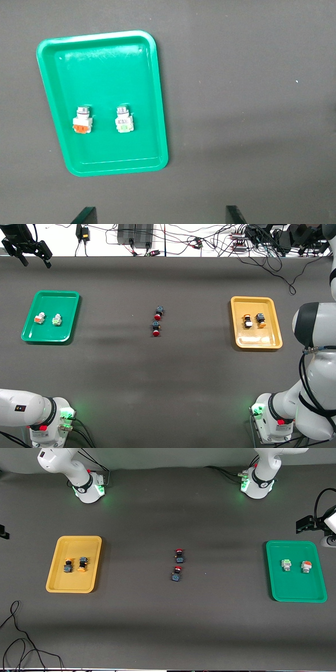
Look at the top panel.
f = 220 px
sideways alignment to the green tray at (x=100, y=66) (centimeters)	left: 16.7
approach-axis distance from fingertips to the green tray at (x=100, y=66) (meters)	0.368
